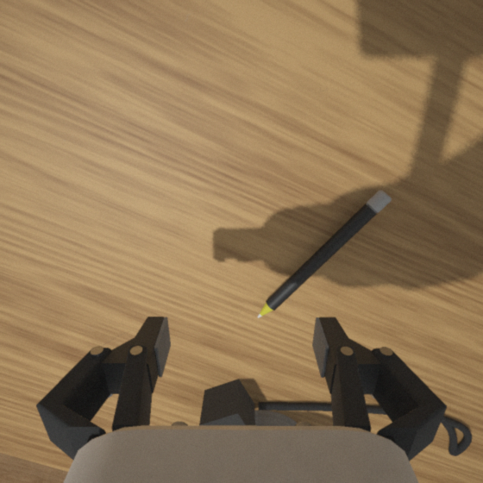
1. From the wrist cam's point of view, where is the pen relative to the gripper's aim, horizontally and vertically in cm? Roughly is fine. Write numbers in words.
Right five centimetres; up one centimetre.
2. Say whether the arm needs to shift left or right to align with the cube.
Left.
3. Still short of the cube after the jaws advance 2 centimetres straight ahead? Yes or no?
Yes.
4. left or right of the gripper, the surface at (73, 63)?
Left.
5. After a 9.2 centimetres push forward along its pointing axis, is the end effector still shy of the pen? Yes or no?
No.
